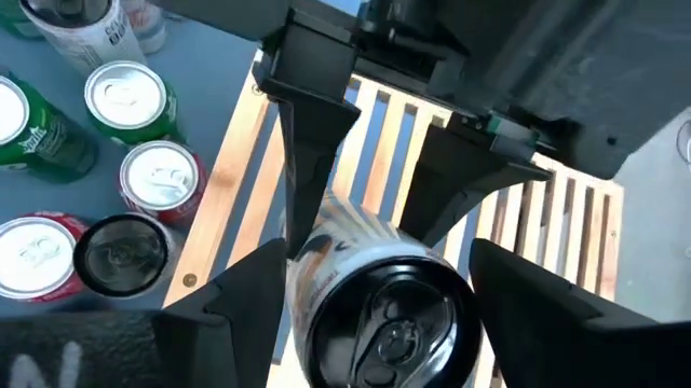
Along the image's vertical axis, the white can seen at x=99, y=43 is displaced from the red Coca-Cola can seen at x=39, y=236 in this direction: up.
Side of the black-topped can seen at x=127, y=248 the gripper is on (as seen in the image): right
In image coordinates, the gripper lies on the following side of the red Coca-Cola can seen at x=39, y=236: right.
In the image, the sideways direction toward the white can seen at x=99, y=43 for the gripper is left.
